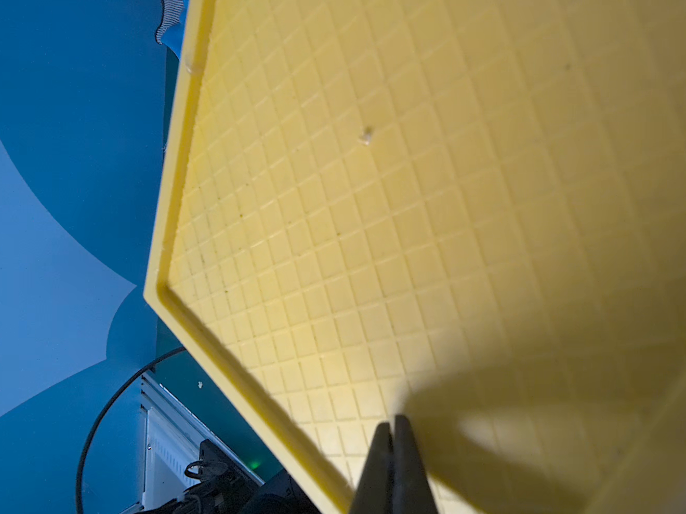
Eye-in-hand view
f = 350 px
The photo places the spot at pixel (95, 382) at a depth of 65 cm.
In the real scene, the spot at pixel (598, 416) and the spot at pixel (95, 382) are separated by 77 cm, point to point.
The depth of the spot at pixel (434, 292) is 9 cm.
The camera is separated from the spot at pixel (543, 459) by 8 cm.
The vector from the spot at pixel (543, 459) to the spot at pixel (434, 292) has a length of 4 cm.
